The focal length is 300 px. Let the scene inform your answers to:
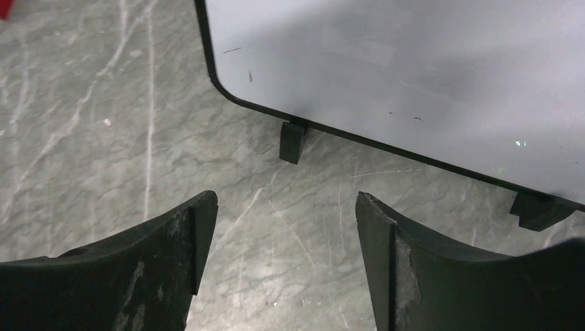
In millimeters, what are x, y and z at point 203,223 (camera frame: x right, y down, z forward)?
(-41, 26, 130)

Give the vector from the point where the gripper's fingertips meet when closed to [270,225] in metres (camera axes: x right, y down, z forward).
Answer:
(-0.014, 0.025, 0.063)

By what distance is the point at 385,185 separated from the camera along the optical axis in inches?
8.16

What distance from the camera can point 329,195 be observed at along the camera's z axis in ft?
0.69

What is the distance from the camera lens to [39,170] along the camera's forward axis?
222 mm

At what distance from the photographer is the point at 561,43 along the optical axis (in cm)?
10.8

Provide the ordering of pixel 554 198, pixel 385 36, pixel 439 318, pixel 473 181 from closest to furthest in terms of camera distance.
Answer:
1. pixel 439 318
2. pixel 385 36
3. pixel 554 198
4. pixel 473 181

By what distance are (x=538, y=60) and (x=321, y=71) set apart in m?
0.09

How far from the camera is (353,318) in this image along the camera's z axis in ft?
0.69

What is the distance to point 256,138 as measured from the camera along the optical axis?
0.694 feet

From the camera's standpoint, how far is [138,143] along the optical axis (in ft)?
0.71

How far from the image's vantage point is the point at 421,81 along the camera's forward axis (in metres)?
0.14

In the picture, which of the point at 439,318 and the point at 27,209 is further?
the point at 27,209

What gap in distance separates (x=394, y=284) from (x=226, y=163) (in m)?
0.15

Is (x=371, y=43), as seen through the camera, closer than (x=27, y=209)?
Yes

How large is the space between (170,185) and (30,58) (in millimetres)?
142

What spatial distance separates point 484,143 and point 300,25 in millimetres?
112

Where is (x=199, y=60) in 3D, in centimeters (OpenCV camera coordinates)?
(-7.1, -7.4, 21.3)

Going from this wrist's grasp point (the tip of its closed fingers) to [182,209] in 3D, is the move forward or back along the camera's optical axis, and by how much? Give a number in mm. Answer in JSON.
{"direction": "back", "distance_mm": 30}

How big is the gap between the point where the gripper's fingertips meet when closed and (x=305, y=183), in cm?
6.2

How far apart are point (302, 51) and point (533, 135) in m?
0.12

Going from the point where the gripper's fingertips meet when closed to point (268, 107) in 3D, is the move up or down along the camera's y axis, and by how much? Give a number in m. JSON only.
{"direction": "up", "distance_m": 0.053}

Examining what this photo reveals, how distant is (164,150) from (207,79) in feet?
0.20

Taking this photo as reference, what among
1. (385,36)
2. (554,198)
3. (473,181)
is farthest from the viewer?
(473,181)

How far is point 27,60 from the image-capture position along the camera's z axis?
22.1 cm

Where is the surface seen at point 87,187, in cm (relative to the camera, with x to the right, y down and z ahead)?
(-15.6, 1.8, 22.0)

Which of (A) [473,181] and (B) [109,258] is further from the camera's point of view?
(A) [473,181]
